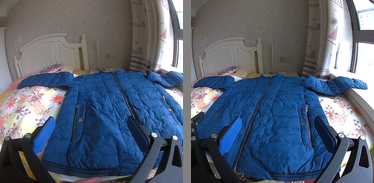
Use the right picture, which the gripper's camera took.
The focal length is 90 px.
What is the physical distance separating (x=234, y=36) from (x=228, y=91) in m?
1.211

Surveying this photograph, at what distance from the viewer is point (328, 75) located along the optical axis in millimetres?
639

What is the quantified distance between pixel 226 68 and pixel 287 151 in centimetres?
145.2

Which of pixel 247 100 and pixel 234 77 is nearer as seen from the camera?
pixel 247 100

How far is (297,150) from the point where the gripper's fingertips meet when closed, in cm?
11.3

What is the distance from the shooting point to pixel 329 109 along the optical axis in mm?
343

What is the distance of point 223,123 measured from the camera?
23.0 centimetres

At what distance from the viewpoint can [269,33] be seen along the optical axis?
1076mm

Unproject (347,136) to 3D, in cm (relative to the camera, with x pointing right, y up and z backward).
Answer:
(22.6, -14.9, -20.5)

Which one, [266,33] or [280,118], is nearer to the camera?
[280,118]

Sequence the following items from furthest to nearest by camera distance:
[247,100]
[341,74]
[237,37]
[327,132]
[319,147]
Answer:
[237,37] > [341,74] > [247,100] > [319,147] > [327,132]

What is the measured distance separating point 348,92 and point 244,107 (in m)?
0.550

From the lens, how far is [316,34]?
79.7cm

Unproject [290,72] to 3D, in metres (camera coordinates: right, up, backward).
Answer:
(0.127, 0.291, -1.307)

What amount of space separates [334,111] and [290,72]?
1.074 metres

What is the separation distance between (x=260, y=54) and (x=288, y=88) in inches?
37.74

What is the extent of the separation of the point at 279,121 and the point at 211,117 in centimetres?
28.2

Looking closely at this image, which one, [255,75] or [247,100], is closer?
[247,100]

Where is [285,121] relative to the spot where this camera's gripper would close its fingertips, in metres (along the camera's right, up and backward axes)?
(0.014, -0.054, -0.133)

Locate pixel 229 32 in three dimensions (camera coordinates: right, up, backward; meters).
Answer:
(-0.896, 1.030, -1.034)

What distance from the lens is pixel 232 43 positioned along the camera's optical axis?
1099 millimetres

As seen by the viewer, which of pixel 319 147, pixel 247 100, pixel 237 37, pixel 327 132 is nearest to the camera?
pixel 327 132

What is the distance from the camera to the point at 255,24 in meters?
1.000

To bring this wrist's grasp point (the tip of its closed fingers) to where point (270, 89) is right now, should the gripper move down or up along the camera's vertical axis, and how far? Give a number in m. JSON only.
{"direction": "up", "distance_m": 0.052}

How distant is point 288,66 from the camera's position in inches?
51.76

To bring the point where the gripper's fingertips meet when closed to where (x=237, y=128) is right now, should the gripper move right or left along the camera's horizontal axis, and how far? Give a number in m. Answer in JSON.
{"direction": "left", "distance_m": 0.050}

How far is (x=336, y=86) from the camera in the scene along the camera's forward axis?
17.98 inches
